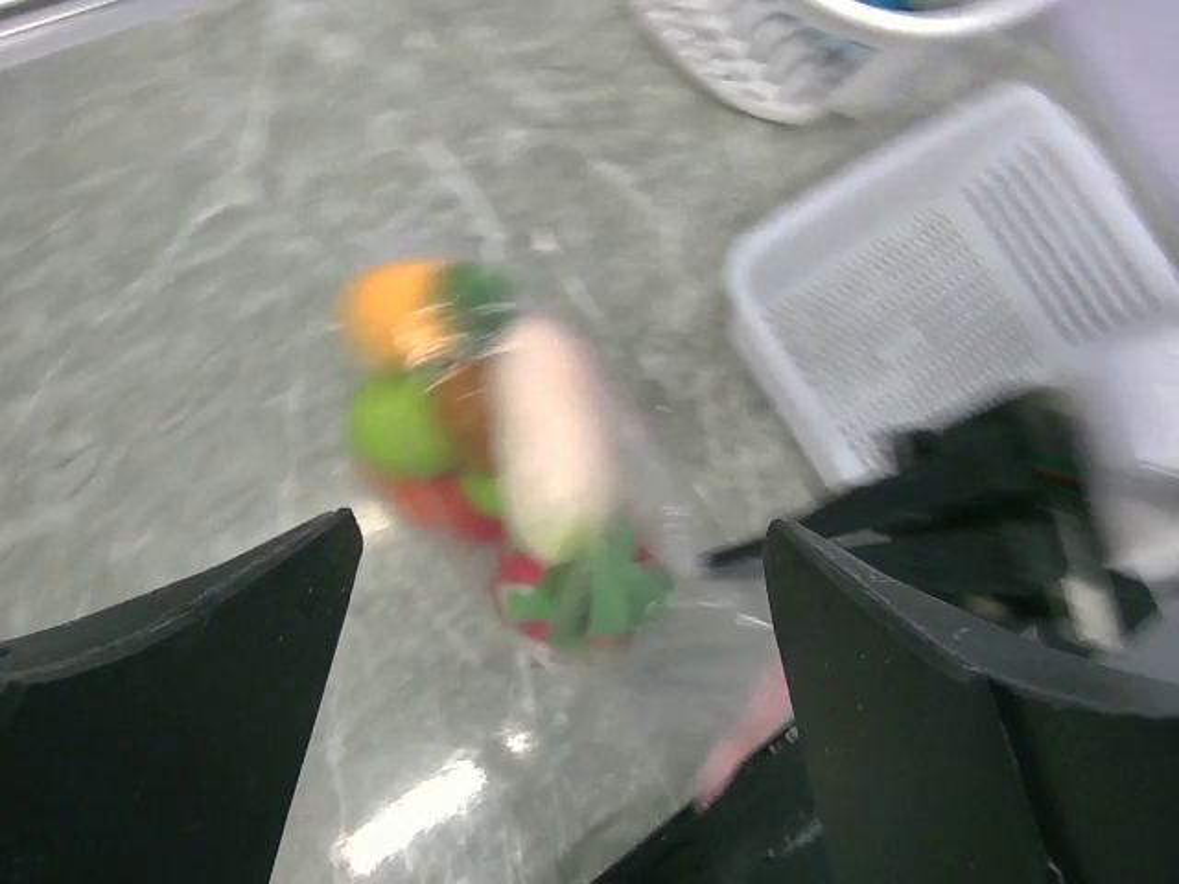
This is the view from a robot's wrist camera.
<question>Can you estimate how wide the food at (549, 441) actually is?
A) 2 in B) 1 in C) 5 in</question>
<answer>A)</answer>
<question>How far from the camera would you say the food at (549, 441) is?
A) 14 in B) 20 in</question>
<answer>A)</answer>
<question>Of the green ball at (398, 437) and the white basket at (947, 275), which one is farther from the camera?
A) the green ball B) the white basket</question>
<answer>B)</answer>
